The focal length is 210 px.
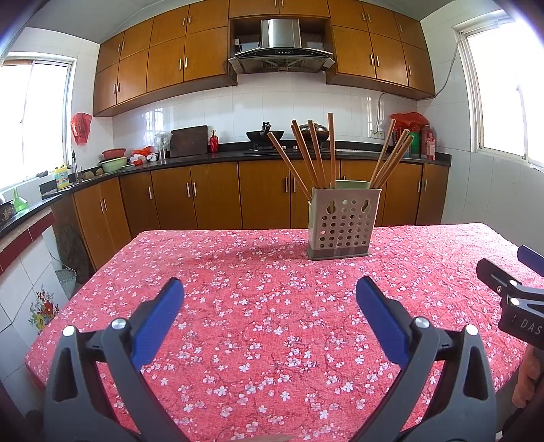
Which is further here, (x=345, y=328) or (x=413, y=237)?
(x=413, y=237)

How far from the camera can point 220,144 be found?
200.2 centimetres

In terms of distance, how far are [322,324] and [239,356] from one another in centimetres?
11.7

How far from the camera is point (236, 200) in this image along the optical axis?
161.3cm

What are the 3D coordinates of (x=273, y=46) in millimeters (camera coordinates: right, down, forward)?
(21, -1550, 1362)

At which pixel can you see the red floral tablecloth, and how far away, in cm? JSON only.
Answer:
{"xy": [258, 326], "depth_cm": 25.4}

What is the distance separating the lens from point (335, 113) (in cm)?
186.4

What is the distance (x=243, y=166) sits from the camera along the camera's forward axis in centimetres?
151.3

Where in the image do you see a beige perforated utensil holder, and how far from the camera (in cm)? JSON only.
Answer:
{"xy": [343, 222], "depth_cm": 37.9}

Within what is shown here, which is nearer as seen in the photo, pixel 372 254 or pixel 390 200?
pixel 372 254

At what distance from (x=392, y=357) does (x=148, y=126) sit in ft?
8.660

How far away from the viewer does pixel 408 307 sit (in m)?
0.254

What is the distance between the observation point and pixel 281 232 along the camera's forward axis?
0.531 metres

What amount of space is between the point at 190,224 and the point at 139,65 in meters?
1.739

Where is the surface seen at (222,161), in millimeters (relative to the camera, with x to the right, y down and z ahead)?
(-365, -457, 1500)

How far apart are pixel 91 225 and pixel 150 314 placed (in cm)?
177.3

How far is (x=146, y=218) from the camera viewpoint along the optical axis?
1691 mm

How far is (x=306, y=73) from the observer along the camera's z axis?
5.629 feet

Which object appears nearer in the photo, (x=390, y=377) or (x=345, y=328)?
(x=390, y=377)
